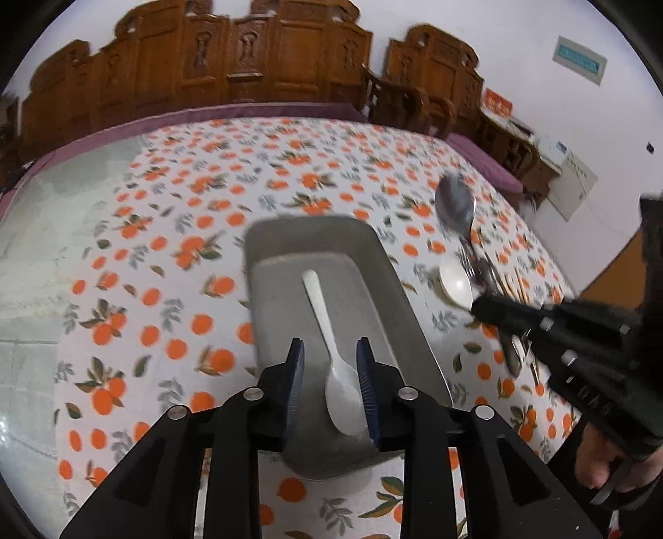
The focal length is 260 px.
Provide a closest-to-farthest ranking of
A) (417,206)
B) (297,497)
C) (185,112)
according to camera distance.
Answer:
(297,497)
(417,206)
(185,112)

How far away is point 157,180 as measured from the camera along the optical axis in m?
0.314

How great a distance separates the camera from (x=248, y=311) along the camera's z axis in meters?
0.223

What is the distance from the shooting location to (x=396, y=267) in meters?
0.291

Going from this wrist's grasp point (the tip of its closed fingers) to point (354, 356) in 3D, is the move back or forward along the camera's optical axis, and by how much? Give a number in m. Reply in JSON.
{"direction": "forward", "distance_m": 0.085}

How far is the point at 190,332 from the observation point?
0.651 feet

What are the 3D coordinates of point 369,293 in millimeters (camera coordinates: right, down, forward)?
(40, 12, 259)

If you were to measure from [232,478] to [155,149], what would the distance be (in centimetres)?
56.2

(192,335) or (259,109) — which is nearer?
(192,335)

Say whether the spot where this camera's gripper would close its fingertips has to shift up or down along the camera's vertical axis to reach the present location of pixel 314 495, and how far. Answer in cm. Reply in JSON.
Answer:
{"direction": "down", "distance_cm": 12.4}

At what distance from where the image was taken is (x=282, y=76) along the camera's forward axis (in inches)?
34.76

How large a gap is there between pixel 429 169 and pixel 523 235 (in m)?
0.261

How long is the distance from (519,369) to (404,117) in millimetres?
872

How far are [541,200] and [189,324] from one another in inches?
81.98

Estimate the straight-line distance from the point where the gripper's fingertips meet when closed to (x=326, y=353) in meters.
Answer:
0.086

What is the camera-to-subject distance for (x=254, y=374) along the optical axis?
0.190 m

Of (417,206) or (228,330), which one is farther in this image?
(417,206)

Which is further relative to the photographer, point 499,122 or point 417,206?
point 499,122

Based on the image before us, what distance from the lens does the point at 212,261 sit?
24.7cm

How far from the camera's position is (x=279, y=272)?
0.829ft

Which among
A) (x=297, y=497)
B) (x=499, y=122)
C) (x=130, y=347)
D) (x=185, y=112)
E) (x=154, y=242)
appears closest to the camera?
(x=297, y=497)

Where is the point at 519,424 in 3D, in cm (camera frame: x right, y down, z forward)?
(21.0, 15.9, 19.3)

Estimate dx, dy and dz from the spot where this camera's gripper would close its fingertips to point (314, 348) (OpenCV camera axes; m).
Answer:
(-0.013, 0.022, 0.082)

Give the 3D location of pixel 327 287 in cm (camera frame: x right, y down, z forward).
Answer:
(-0.3, 0.6, 25.3)

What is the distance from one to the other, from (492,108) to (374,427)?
6.412 ft

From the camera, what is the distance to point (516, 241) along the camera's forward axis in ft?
1.341

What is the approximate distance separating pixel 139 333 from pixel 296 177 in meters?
0.302
